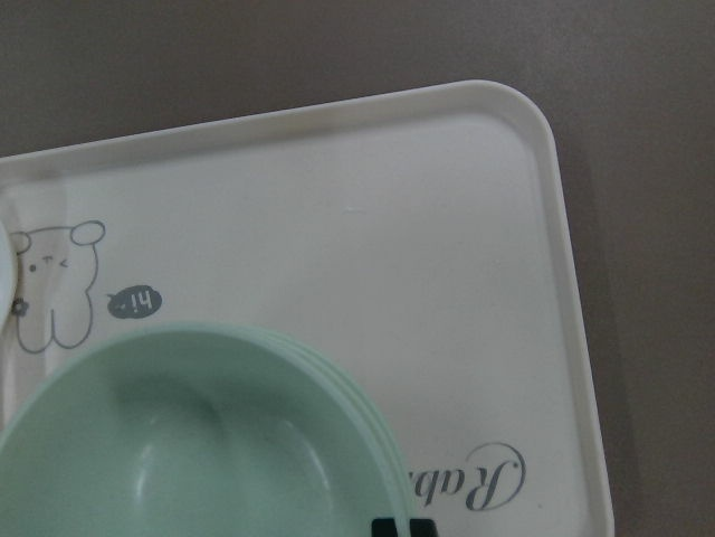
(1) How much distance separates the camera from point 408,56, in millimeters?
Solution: 249 mm
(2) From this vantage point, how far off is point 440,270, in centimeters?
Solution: 23.3 cm
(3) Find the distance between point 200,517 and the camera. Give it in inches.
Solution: 8.2 in
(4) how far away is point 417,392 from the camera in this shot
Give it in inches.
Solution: 9.0 in
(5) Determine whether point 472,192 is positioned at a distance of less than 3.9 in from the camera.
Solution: no
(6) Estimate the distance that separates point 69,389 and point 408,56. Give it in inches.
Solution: 8.0 in
